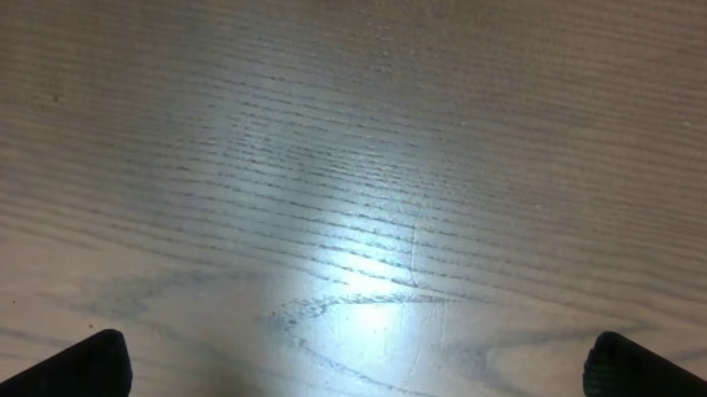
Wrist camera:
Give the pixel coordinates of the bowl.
Not visible.

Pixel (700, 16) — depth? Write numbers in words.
Twenty centimetres.

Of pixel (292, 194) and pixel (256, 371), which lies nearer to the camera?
Pixel (292, 194).

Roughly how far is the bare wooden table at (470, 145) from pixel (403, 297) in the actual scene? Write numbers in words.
Nine centimetres.

